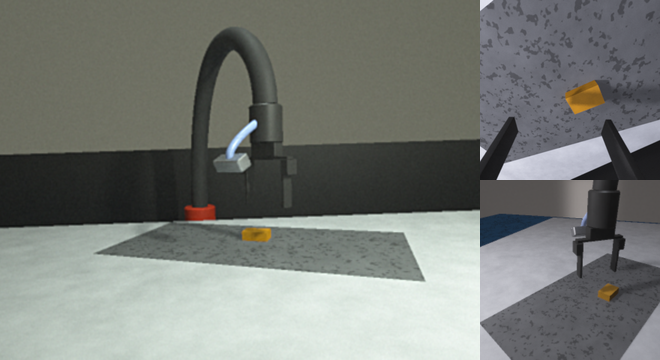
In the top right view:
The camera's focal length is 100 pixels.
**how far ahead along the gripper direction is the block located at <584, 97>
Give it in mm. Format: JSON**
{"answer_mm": 55}

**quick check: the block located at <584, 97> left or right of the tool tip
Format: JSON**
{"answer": "right"}

